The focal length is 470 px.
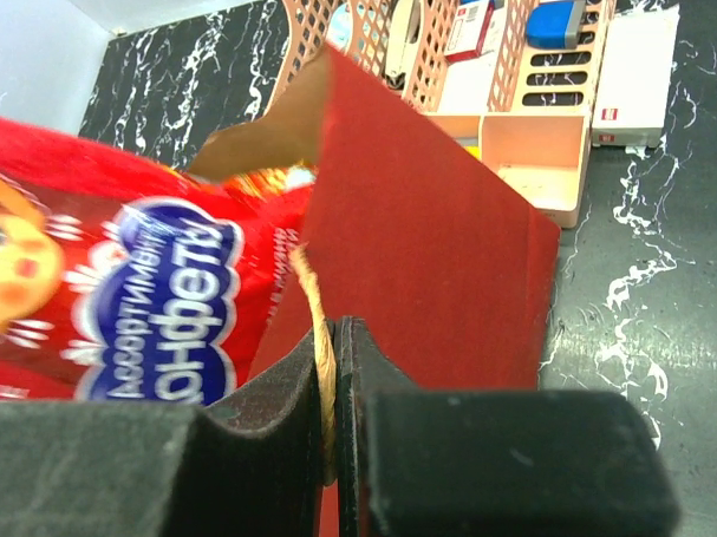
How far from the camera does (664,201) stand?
1.302 ft

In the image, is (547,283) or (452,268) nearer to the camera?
(452,268)

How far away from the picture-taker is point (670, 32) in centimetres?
40.1

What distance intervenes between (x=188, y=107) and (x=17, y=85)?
0.310 m

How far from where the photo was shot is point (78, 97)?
849 millimetres

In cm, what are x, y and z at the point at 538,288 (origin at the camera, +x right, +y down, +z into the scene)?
(14.3, 1.6, 36.9)

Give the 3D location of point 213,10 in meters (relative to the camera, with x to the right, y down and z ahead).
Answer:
(-0.238, -0.425, 0.763)

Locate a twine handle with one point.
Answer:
(314, 299)

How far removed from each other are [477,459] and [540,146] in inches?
16.97

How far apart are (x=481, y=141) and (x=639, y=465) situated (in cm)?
39.9

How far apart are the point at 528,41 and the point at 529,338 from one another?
0.319m

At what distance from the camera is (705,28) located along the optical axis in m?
0.424

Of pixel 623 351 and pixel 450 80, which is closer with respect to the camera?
pixel 623 351

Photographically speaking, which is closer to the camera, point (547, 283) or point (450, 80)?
point (547, 283)

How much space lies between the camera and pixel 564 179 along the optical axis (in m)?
0.435

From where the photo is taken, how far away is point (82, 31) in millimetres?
856

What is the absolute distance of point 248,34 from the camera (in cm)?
70.5

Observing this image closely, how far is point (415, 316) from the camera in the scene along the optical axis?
0.229 m
